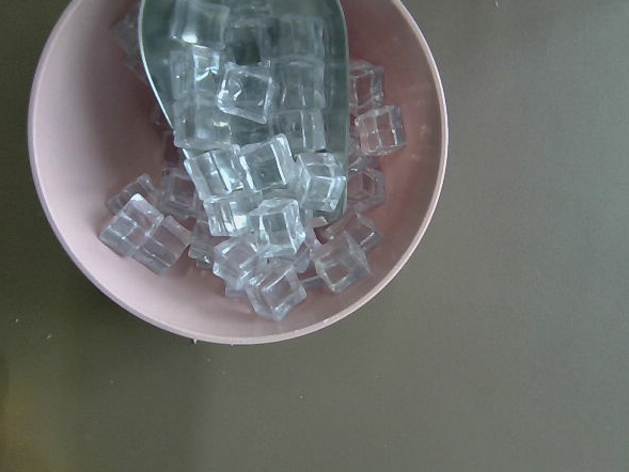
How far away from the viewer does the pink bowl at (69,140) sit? Roughly 10.1 inches from the viewpoint.
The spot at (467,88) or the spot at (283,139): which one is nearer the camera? the spot at (283,139)
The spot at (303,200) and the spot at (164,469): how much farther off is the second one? It's 4.0 inches farther away.
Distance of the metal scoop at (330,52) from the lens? It's roughly 9.7 inches from the lens.
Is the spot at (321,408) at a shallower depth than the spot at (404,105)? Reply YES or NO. NO
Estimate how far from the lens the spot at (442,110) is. Close to 9.4 inches.
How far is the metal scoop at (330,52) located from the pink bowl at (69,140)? Estimated: 5.6 inches.
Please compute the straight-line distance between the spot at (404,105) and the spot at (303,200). Just about 3.2 inches.
